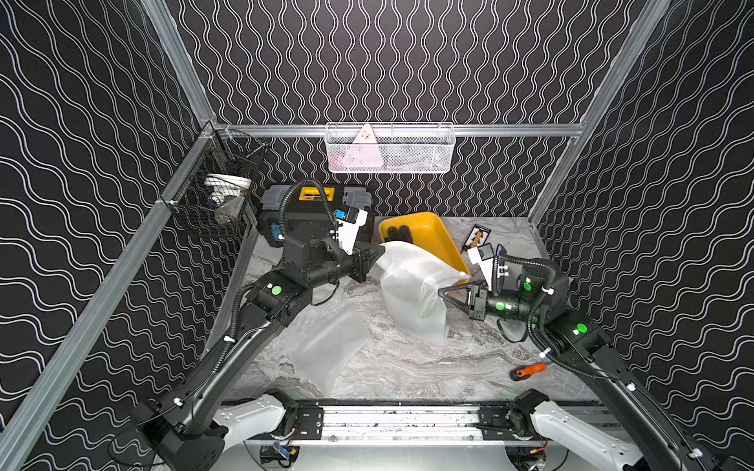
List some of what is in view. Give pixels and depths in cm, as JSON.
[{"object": "white wire basket", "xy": [353, 147], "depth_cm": 90.5}, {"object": "black wire basket", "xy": [214, 192], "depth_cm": 88.3}, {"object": "pink triangular card", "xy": [364, 152], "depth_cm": 88.0}]
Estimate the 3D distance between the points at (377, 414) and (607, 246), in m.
0.809
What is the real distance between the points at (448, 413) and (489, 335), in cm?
26.7
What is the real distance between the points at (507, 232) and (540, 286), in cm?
76.6
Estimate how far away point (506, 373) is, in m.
0.846
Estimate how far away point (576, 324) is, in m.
0.481
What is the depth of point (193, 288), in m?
0.862
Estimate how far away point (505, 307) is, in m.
0.549
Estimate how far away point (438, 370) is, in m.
0.850
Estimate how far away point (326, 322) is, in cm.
93.8
